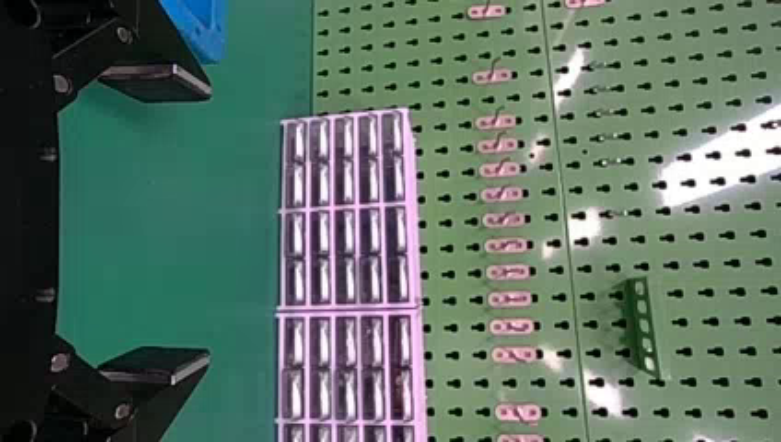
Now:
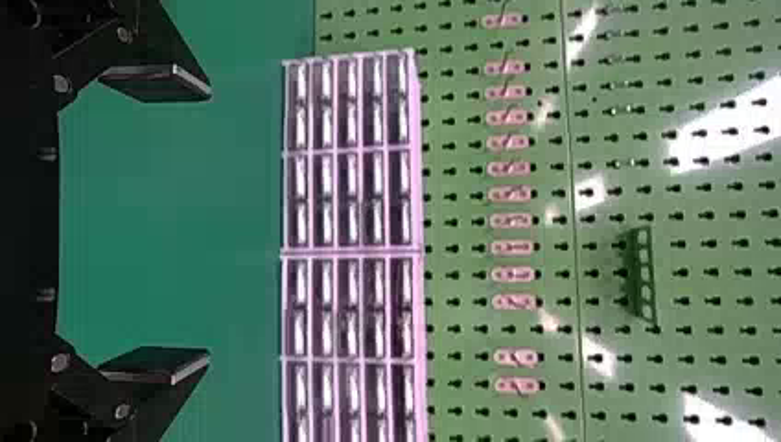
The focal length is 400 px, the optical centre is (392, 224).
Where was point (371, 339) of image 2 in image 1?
[370, 400]
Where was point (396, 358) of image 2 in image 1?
[396, 419]
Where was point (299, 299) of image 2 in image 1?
[296, 358]
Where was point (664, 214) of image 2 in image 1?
[659, 264]
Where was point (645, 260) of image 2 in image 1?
[644, 311]
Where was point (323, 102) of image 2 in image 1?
[320, 160]
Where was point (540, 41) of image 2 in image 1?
[530, 96]
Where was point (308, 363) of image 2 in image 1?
[305, 426]
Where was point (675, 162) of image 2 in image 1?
[667, 212]
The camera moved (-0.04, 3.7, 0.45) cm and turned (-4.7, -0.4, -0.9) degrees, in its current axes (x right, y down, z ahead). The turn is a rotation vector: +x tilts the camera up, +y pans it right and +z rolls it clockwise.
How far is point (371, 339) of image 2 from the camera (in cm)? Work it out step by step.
Same point in image 1: (370, 400)
Lens distortion: small
Without the rotation = (370, 400) rotated by (4.7, 0.4, 0.9) degrees = (371, 362)
Shift in y = 362 - 339 = 23 px
Pixels from centre = 362 - 224 = 138 px
Depth = (focal length * move down - pixels from centre * move ahead) / shift = (400 * 3.7 - 138 * 0.45) / 23 = (1480 - 62.1) / 23 = 1417.9 / 23 = 61.6 cm
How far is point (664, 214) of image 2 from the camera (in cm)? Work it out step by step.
Same point in image 1: (659, 264)
Lens distortion: small
Without the rotation = (659, 264) rotated by (4.7, 0.4, 0.9) degrees = (661, 235)
Shift in y = 235 - 214 = 21 px
Pixels from centre = 235 - 224 = 11 px
Depth = (focal length * move down - pixels from centre * move ahead) / shift = (400 * 3.7 - 11 * 0.45) / 21 = (1480 - 4.95) / 21 = 1475.05 / 21 = 70.2 cm
